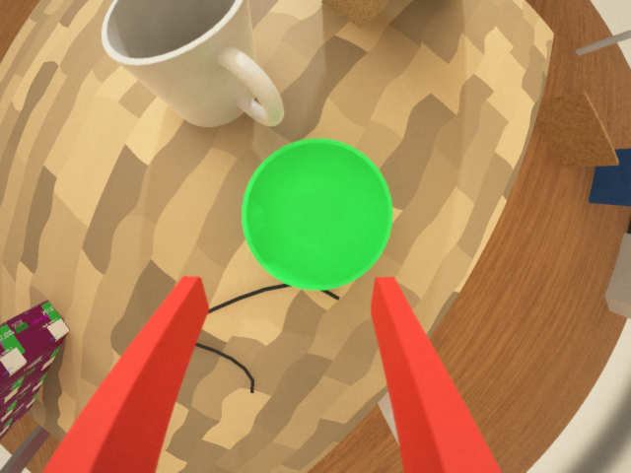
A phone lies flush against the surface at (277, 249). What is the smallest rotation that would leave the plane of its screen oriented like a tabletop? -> about 49°
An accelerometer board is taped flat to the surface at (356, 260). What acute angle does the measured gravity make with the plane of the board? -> about 30°
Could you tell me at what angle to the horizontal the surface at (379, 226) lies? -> about 63°
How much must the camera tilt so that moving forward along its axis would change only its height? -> about 11°
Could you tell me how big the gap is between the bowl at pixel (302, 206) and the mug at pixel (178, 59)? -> about 0.015 meters
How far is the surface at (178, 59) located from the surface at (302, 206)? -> about 0.131 meters
